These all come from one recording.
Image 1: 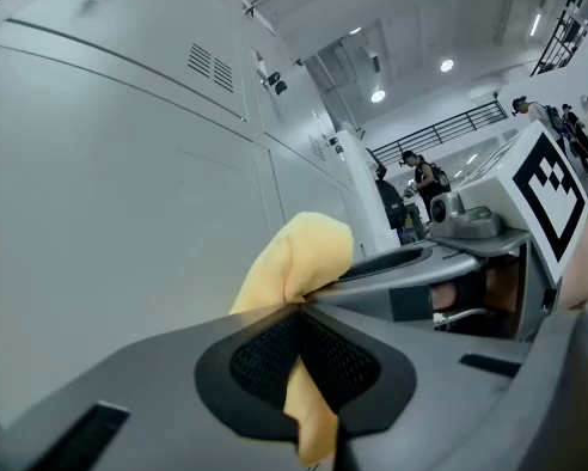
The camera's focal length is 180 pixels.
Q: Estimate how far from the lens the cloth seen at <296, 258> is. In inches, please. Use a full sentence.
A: Seen from the camera, the cloth seen at <296, 258> lies at a depth of 3.9 inches.
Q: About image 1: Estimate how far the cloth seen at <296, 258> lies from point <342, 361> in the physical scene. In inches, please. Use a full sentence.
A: The real-world distance between point <342, 361> and the cloth seen at <296, 258> is approximately 2.2 inches.
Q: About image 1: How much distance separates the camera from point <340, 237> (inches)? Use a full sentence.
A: The range from the camera to point <340, 237> is 4.0 inches.
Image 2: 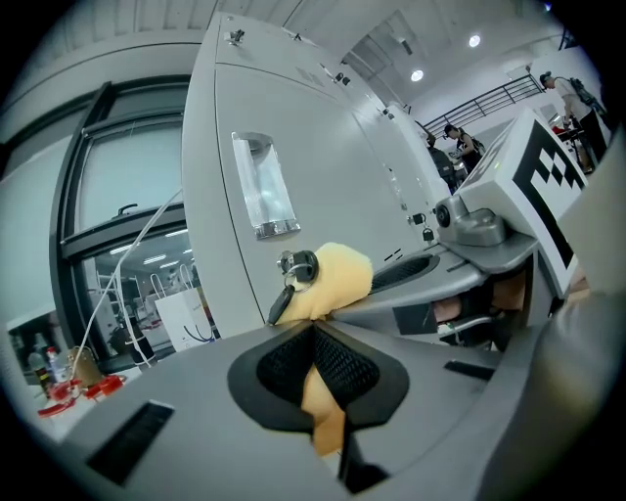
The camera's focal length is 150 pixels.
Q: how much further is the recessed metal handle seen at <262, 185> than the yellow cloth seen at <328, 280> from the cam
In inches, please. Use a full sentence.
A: The depth of the recessed metal handle seen at <262, 185> exceeds that of the yellow cloth seen at <328, 280> by 1.5 inches.
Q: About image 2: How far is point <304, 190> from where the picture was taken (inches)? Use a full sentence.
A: Measured from the camera, point <304, 190> is 6.0 inches away.
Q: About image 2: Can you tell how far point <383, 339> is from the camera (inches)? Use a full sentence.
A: Point <383, 339> lies at roughly 2.7 inches from the camera.
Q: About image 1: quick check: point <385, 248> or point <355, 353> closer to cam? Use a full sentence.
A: In the depth comparison of point <385, 248> and point <355, 353>, the closer one is point <355, 353>.
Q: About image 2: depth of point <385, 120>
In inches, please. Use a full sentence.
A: The camera sees point <385, 120> at a depth of 18.3 inches.
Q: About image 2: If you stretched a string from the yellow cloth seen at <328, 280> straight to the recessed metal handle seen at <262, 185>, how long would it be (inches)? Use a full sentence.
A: The distance from the yellow cloth seen at <328, 280> to the recessed metal handle seen at <262, 185> is 4.0 inches.
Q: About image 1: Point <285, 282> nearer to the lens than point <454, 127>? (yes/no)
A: Yes.
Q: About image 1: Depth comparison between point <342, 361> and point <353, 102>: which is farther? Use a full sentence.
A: When point <342, 361> and point <353, 102> are compared by camera distance, the farther is point <353, 102>.
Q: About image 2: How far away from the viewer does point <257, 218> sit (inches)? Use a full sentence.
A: Looking through the camera, point <257, 218> is about 4.7 inches away.
